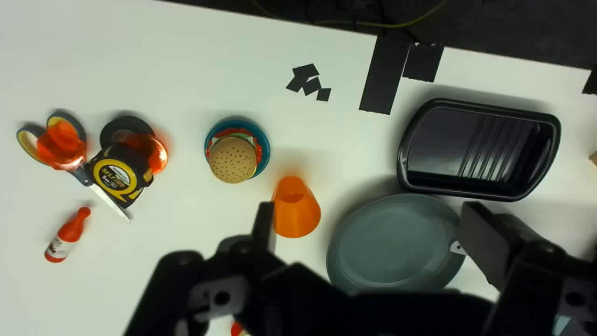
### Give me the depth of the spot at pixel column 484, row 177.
23.0 in

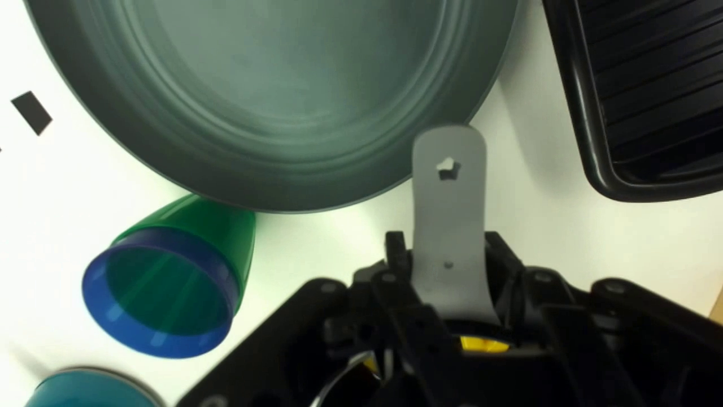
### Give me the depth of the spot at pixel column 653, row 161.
10.2 in

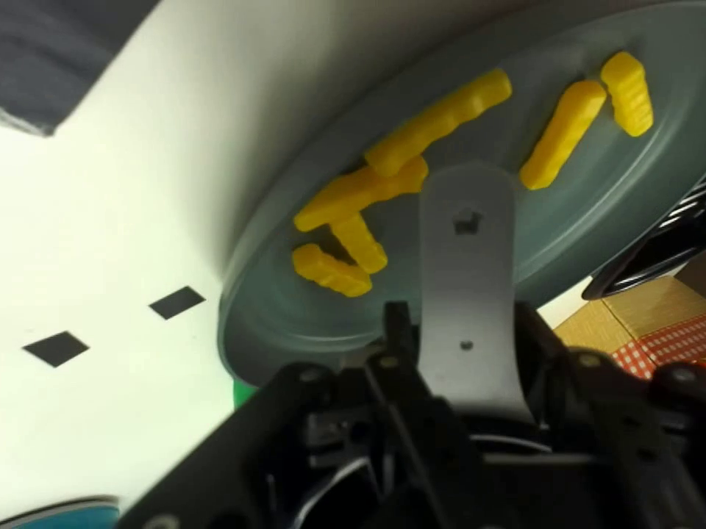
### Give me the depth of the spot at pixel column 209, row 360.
11.7 in

